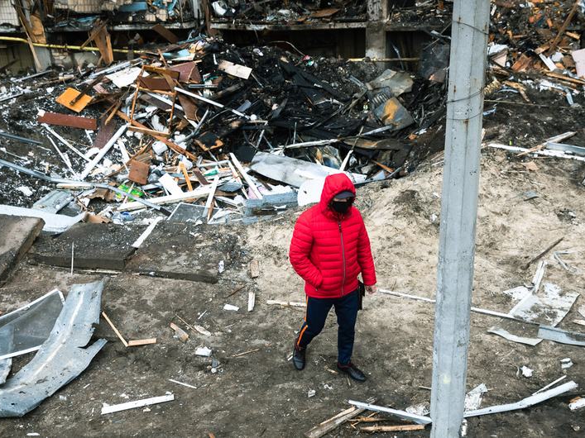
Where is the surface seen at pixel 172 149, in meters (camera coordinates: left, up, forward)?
(2.22, 1.28, 11.06)

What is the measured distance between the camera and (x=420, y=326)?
223 inches

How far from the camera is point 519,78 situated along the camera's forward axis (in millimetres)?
11076

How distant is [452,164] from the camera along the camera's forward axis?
8.62ft

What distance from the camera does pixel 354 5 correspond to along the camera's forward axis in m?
15.0

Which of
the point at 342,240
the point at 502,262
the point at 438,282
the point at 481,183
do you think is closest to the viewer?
the point at 438,282

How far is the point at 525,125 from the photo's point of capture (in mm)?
9203

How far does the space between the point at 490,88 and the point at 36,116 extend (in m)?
8.52

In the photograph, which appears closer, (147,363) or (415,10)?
(147,363)

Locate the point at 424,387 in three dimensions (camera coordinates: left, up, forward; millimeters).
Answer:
(-1091, -1394, 4847)

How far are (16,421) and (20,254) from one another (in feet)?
9.14

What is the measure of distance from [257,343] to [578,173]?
5.30 metres

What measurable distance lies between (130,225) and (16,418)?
3.61m

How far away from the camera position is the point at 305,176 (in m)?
9.98

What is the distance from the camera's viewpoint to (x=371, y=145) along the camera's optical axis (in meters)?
10.6

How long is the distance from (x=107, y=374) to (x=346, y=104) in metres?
7.82

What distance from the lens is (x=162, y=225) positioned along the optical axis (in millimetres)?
7830

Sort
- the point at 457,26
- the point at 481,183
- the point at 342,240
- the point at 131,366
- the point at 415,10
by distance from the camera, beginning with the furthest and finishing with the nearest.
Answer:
1. the point at 415,10
2. the point at 481,183
3. the point at 131,366
4. the point at 342,240
5. the point at 457,26

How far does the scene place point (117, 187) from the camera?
1020 centimetres

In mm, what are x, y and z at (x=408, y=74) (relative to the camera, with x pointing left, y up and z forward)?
(-2428, 3022, 12263)

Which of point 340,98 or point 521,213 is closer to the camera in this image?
point 521,213

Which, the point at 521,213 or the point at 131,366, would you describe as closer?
the point at 131,366

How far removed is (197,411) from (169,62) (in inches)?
363
